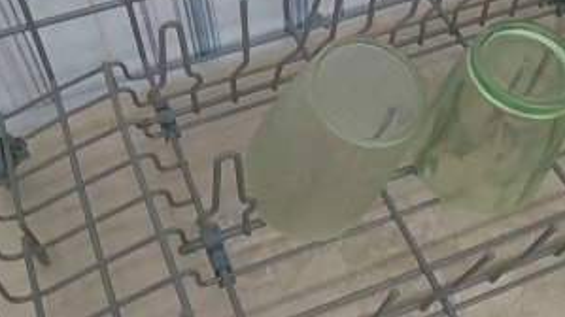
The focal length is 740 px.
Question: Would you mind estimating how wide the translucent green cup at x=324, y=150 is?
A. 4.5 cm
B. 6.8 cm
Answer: B. 6.8 cm

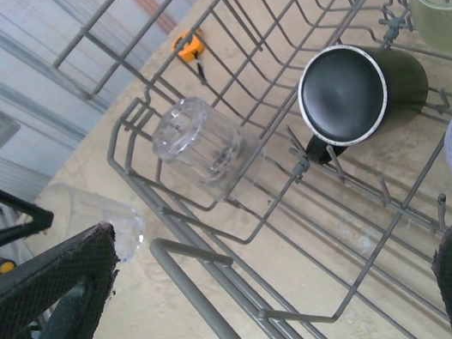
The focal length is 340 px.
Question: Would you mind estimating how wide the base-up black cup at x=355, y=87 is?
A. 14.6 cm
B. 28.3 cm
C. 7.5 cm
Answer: C. 7.5 cm

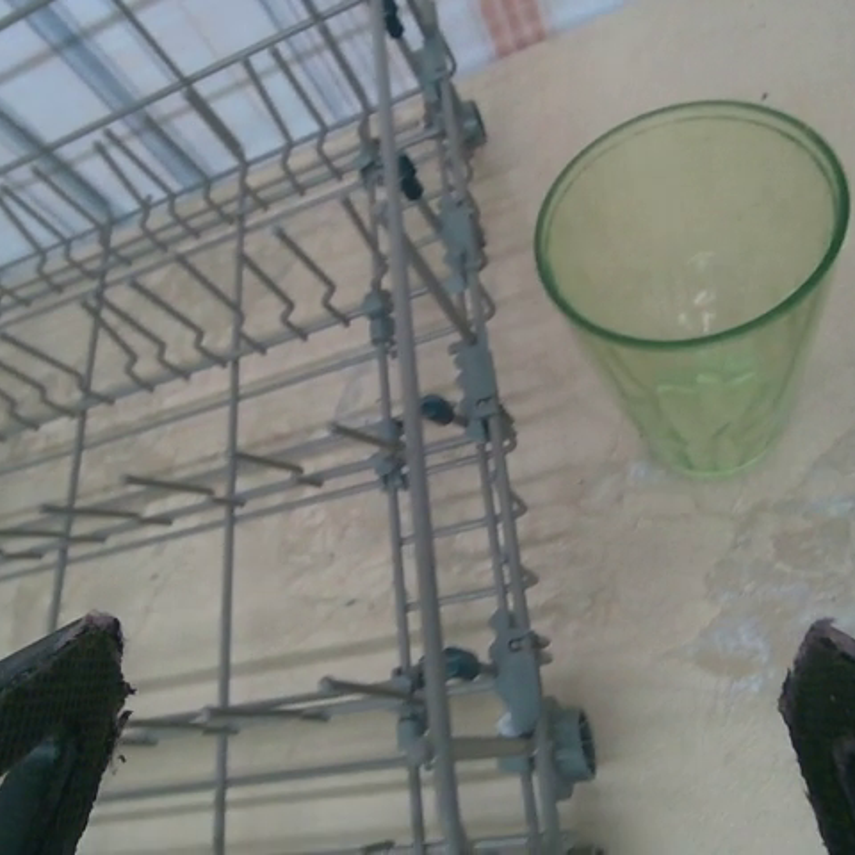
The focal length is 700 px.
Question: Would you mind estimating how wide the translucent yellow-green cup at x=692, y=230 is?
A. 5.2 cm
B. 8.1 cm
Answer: B. 8.1 cm

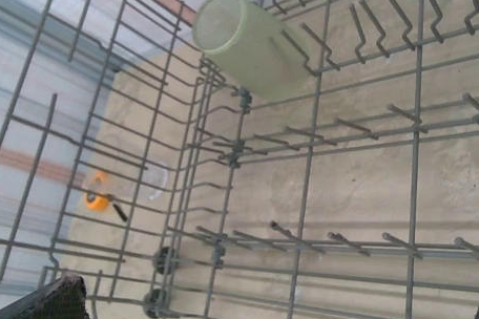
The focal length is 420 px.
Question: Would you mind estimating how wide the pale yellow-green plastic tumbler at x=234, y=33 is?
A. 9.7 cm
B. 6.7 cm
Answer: B. 6.7 cm

